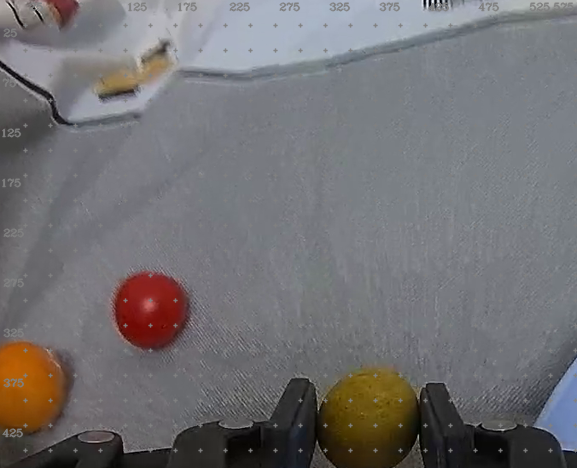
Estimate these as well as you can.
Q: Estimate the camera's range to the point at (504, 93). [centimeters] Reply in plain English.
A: In camera coordinates, the point at (504, 93) has a depth of 27.9 centimetres.
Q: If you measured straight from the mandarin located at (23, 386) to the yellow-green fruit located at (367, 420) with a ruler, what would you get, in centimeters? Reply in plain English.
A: Measured point to point, the mandarin located at (23, 386) and the yellow-green fruit located at (367, 420) are 18.2 centimetres apart.
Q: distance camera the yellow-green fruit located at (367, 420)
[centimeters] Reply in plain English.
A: In this image, the depth of the yellow-green fruit located at (367, 420) is roughly 12.5 centimetres.
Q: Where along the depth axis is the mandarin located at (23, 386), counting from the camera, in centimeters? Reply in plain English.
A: From where the picture was taken, the mandarin located at (23, 386) is about 25.0 centimetres away.
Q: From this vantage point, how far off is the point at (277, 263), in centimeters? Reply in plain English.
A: The distance from the camera to the point at (277, 263) is 27.1 centimetres.
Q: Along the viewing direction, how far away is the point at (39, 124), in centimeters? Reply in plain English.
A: The z-distance from the camera to the point at (39, 124) is 39.4 centimetres.
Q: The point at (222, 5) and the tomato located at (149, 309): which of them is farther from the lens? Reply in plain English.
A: Comparing how far the point at (222, 5) and the tomato located at (149, 309) are from the camera, the farther is the point at (222, 5).
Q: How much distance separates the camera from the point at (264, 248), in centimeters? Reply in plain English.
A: The picture puts the point at (264, 248) at a depth of 27.9 centimetres.
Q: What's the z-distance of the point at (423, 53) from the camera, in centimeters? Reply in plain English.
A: The point at (423, 53) lies at roughly 32.0 centimetres from the camera.
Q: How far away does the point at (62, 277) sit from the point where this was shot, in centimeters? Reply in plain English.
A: Judging by eye, the point at (62, 277) is 31.7 centimetres from the camera.
